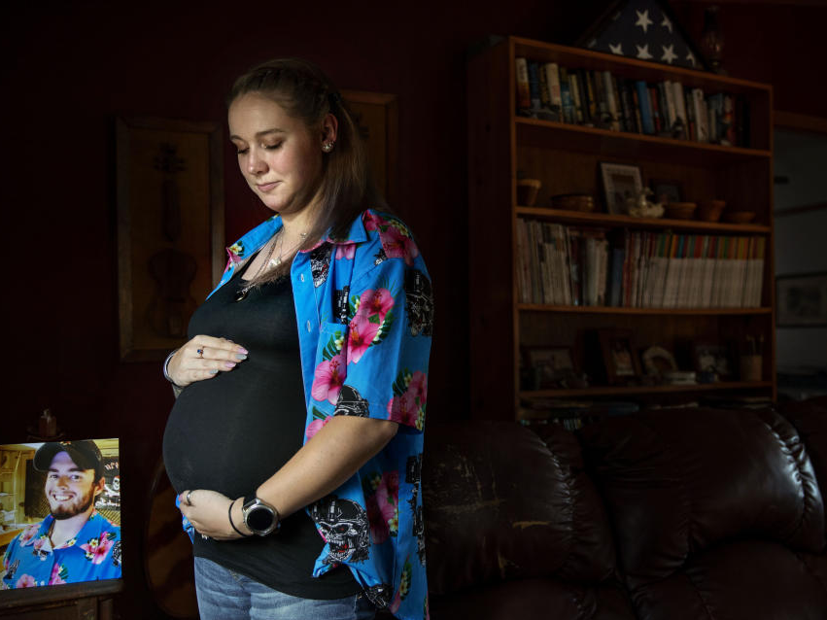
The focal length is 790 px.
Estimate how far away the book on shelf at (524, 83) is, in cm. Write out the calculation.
Opposite edges: (521, 57), (524, 116)
True span ≈ 21.1 cm
Span in the image = sqrt((524 - 521)^2 + (116 - 57)^2) = 59 px
Distance from the camera = focal length * true span / span in the image = 790 * 21.1 / 59 = 282.5 cm
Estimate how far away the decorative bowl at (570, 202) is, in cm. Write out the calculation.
Opposite edges: (551, 199), (594, 204)
True span ≈ 16.5 cm
Span in the image = sqrt((594 - 551)^2 + (204 - 199)^2) = 43 px
Distance from the camera = focal length * true span / span in the image = 790 * 16.5 / 43 = 303.1 cm
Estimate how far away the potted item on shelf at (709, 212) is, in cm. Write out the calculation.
Opposite edges: (697, 210), (724, 210)
True span ≈ 11.5 cm
Span in the image = 724 - 697 = 27 px
Distance from the camera = focal length * true span / span in the image = 790 * 11.5 / 27 = 336.5 cm
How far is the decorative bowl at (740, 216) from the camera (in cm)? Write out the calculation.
Opposite edges: (725, 217), (755, 217)
True span ≈ 12.9 cm
Span in the image = 755 - 725 = 30 px
Distance from the camera = focal length * true span / span in the image = 790 * 12.9 / 30 = 339.7 cm
